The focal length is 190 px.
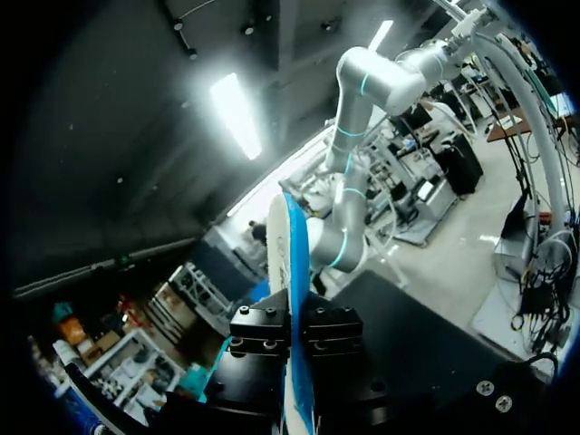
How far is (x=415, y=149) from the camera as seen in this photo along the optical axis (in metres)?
1.80

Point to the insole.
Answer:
(288, 264)

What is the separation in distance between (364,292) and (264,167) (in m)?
4.29

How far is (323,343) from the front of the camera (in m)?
0.07

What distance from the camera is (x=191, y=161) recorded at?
284.1 cm

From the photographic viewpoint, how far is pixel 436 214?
4.927 feet

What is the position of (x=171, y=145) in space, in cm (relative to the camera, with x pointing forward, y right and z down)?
(216.8, -177.7, -111.0)

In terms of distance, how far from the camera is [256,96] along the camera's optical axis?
8.170ft

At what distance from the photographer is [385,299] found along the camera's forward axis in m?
0.48

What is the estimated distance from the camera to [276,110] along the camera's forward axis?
3131mm

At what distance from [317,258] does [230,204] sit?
4477mm

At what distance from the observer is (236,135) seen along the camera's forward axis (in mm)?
2020

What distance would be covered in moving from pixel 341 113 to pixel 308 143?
13.637ft

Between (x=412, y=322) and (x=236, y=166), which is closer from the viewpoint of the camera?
(x=412, y=322)

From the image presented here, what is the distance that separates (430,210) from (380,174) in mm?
2220

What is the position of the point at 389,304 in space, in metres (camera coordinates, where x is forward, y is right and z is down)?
(0.451, 0.258, 0.224)

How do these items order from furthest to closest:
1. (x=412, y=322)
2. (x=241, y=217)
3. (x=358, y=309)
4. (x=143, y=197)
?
(x=241, y=217) > (x=143, y=197) > (x=358, y=309) > (x=412, y=322)

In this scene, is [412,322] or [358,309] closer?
[412,322]
